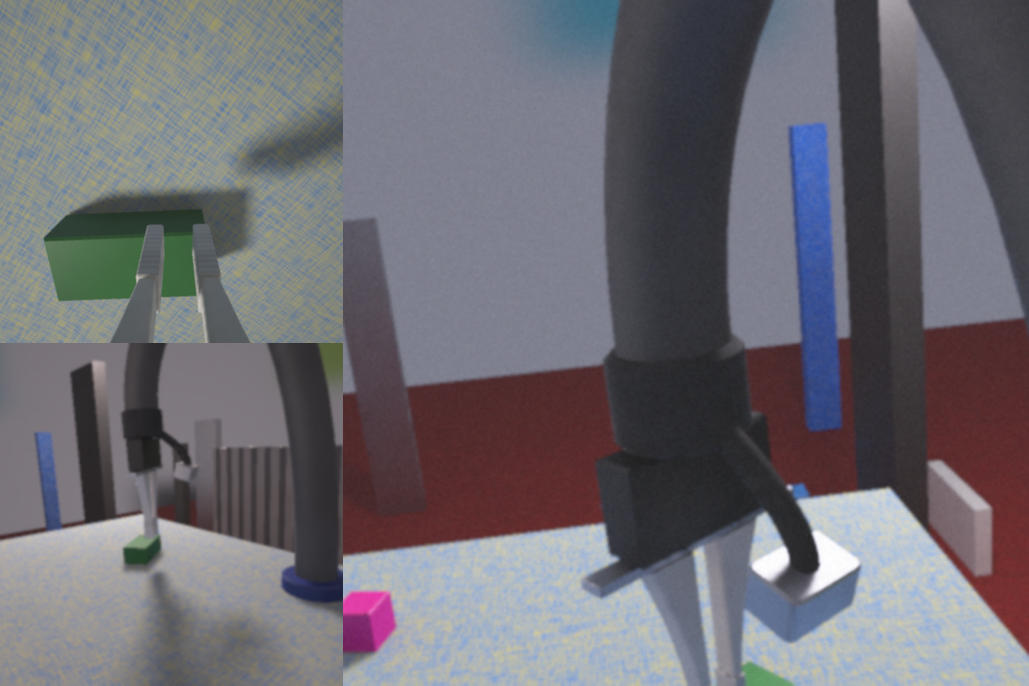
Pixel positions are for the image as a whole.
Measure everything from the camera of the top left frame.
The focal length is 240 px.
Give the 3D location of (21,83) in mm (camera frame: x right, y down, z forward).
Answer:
(-85, -50, 140)

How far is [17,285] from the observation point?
0.18 m

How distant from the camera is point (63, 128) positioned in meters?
0.15

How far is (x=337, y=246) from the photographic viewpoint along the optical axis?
6.35 inches

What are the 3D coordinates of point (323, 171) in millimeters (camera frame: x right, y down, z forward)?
(96, 0, 147)

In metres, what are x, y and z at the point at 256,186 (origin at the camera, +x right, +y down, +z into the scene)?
(0.055, 0.009, 0.151)

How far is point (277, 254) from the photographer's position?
6.49 inches

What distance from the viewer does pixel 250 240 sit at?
163 mm

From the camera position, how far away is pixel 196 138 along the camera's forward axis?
14.4 centimetres

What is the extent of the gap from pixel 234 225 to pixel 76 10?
156mm

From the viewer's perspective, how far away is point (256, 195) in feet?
0.50

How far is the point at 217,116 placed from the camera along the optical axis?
140mm

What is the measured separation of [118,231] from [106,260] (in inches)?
0.71

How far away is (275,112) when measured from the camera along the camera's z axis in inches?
5.44

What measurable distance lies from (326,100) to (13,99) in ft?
0.59
